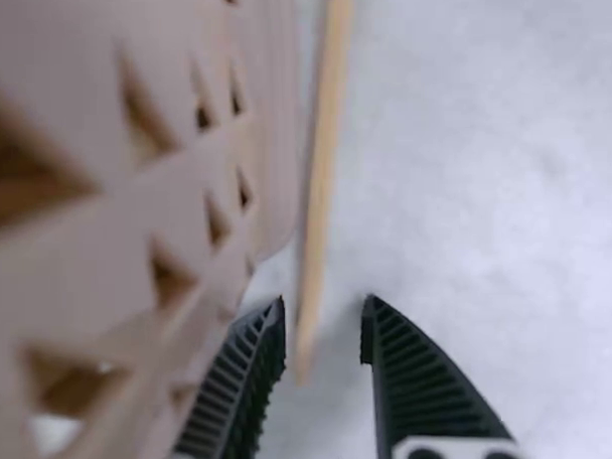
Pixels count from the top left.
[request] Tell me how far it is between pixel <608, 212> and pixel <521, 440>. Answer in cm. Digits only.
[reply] 7.3
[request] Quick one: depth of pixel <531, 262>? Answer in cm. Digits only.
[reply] 11.6
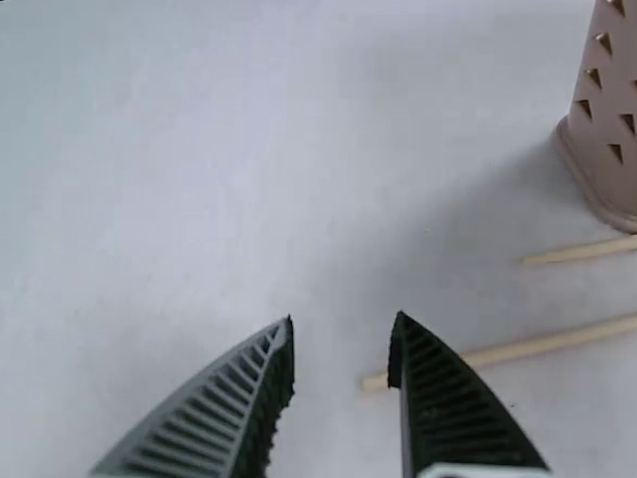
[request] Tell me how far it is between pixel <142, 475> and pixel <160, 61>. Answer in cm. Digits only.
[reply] 24.8
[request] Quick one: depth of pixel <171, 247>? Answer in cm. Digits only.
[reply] 21.5
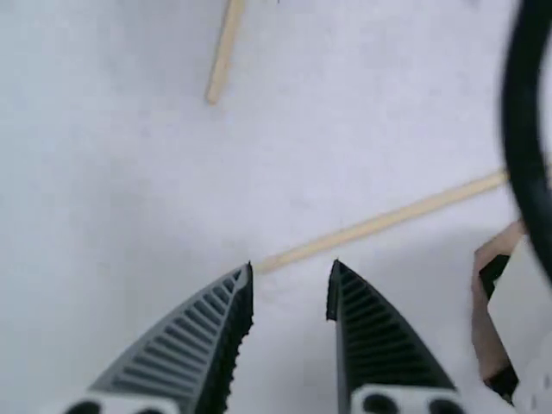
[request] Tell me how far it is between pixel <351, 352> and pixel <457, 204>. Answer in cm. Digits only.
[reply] 11.5
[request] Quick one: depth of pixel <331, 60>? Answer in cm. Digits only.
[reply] 17.0
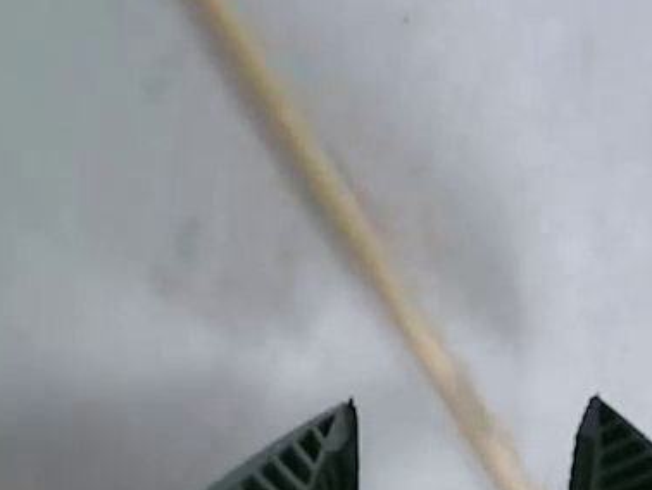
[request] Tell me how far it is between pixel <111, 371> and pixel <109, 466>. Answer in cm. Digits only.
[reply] 2.1
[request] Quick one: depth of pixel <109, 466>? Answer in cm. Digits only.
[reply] 15.8
